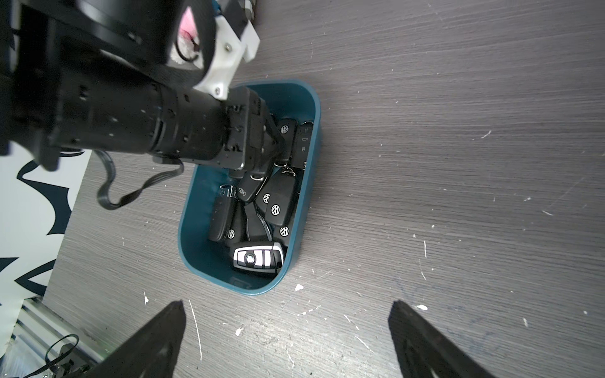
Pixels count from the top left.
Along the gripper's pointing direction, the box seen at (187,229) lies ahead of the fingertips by 17 cm.
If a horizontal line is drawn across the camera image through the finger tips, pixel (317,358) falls below it.
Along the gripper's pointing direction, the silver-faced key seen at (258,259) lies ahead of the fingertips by 14 cm.
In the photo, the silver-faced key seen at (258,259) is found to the left of the gripper.
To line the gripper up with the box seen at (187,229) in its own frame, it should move 14 cm to the left and 8 cm down.
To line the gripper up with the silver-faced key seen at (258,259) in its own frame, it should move 5 cm to the left and 11 cm down.
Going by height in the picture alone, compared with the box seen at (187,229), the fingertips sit lower.
